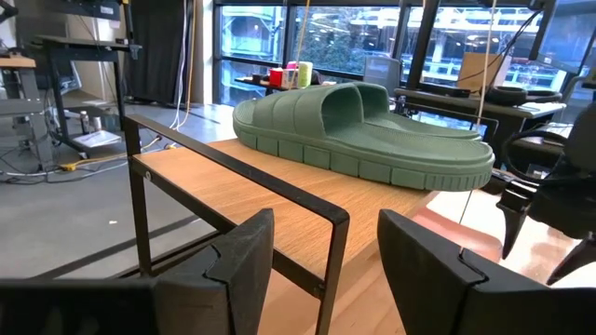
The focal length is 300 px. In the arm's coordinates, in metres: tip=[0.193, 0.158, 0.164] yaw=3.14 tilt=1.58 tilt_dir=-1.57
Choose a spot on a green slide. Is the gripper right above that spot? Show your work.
Green slide: at (303, 126)
Where the gripper would land: (328, 223)
Offset right in the picture ≈ -0.009 m
Offset up in the picture ≈ 0.133 m
Picture right, in the arm's axes = (cos(yaw), sin(yaw)) = (cos(3.14), sin(3.14)) = (-1.000, 0.002)
Picture up, in the arm's axes = (-sin(yaw), cos(yaw)) = (-0.002, -1.000)
Move = offset right · picture right + offset up · picture up = -0.009 · (-1.000, 0.002) + 0.133 · (-0.002, -1.000) = (0.009, -0.133) m
New position = tip + move = (0.193, 0.158) + (0.009, -0.133) = (0.202, 0.025) m
Length of the move = √(0.009² + (-0.133)²) = 0.133 m
Lined up (within 0.02 m)? 0.133 ≥ 0.02, so no
